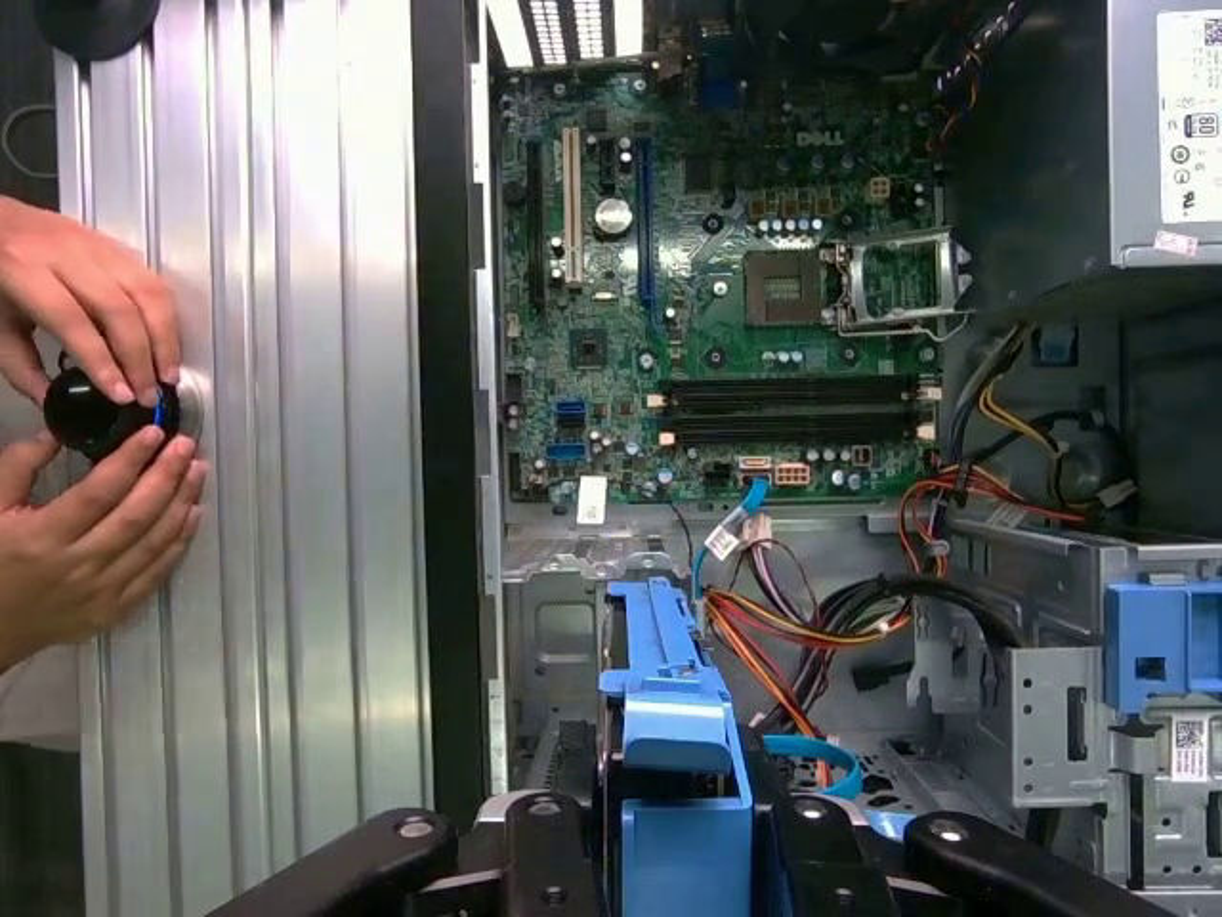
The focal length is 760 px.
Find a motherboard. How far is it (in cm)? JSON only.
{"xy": [732, 258], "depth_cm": 42.3}
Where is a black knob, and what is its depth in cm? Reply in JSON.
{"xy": [86, 421], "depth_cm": 40.7}
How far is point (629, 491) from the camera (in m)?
0.428
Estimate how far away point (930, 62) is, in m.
0.409
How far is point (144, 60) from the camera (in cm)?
44.7
